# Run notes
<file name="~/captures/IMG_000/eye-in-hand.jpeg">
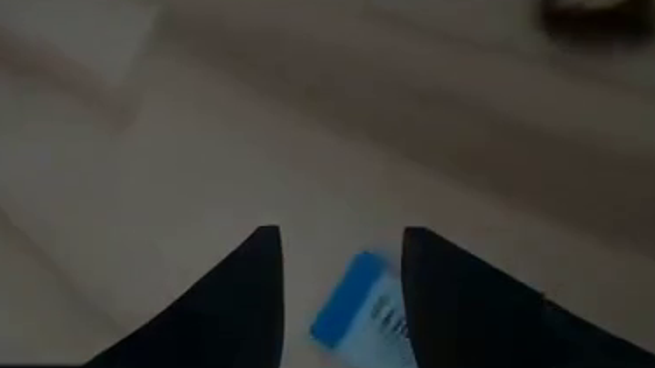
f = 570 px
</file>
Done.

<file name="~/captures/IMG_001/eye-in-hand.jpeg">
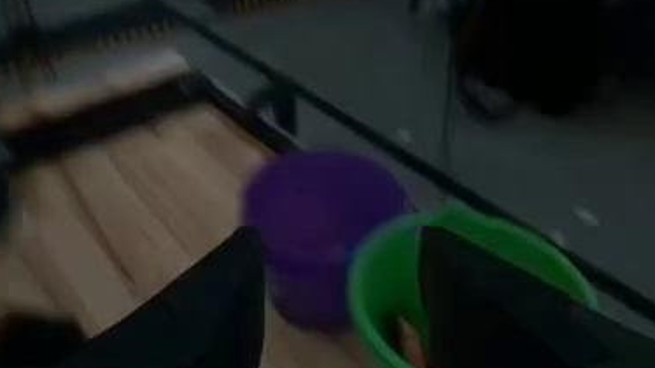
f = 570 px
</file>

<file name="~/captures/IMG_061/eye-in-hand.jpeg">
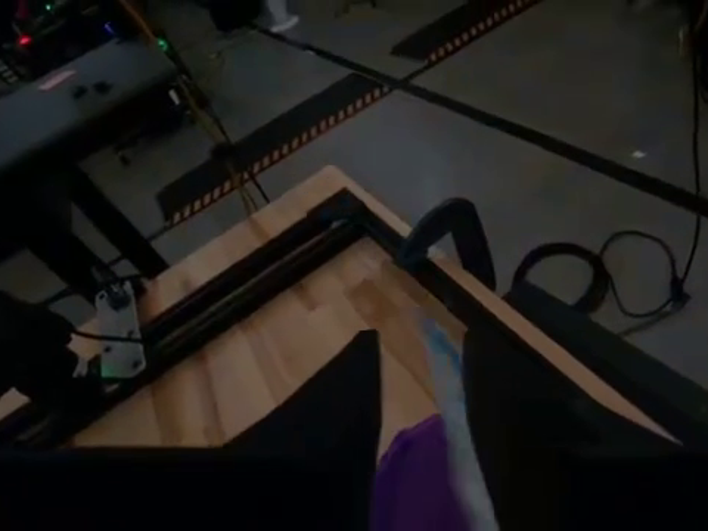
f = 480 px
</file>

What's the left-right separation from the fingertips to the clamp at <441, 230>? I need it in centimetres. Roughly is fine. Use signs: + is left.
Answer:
-5
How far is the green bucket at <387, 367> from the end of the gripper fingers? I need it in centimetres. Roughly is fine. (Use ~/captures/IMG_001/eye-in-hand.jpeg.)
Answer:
27
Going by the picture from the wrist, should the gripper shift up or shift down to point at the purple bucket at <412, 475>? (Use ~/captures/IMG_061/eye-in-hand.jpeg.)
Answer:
down
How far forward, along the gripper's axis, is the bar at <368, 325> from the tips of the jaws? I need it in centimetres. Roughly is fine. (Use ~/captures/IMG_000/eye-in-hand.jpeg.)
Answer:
6
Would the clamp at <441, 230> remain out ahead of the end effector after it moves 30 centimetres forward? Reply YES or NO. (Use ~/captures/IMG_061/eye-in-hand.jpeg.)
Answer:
YES
